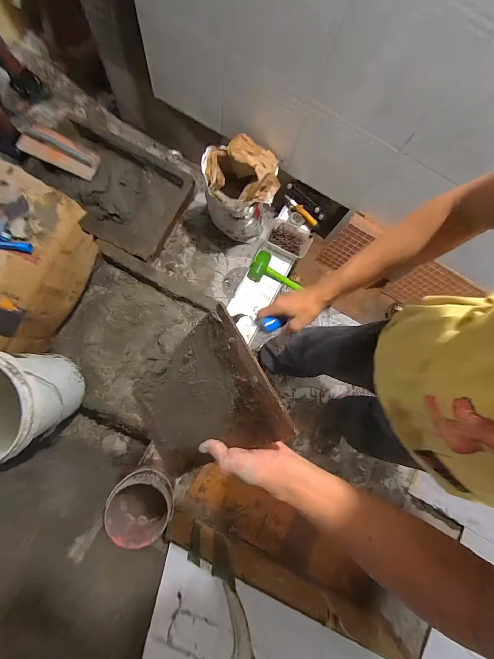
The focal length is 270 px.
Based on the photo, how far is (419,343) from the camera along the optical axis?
0.476m

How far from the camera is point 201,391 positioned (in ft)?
1.441

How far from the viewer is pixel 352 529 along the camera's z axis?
12.38 inches

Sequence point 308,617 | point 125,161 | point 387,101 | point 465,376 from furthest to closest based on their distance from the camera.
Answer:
point 125,161, point 308,617, point 387,101, point 465,376

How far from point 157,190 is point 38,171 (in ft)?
1.606

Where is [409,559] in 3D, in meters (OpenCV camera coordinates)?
(0.171, 0.243, 0.289)

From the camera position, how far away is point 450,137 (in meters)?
0.711

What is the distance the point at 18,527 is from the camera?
25.70 inches

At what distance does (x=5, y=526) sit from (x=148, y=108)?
1447 millimetres

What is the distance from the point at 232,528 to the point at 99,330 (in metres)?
0.955

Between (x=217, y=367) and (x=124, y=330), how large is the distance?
0.859m

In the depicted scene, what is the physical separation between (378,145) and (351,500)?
38.84 inches

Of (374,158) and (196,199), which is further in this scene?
(196,199)

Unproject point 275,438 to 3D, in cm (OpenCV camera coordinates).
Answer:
(3.8, 14.4, 36.2)

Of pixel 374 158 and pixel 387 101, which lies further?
pixel 374 158

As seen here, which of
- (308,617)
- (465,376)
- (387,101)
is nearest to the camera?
(465,376)

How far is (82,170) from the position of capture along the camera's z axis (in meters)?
1.128

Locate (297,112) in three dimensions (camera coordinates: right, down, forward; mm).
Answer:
(156, -667, 840)

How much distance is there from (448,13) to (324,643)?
5.251 feet

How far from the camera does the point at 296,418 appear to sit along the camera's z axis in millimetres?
1240

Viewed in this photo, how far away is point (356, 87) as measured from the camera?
73.2cm

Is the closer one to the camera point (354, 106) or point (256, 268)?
point (354, 106)

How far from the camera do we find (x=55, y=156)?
1.092m
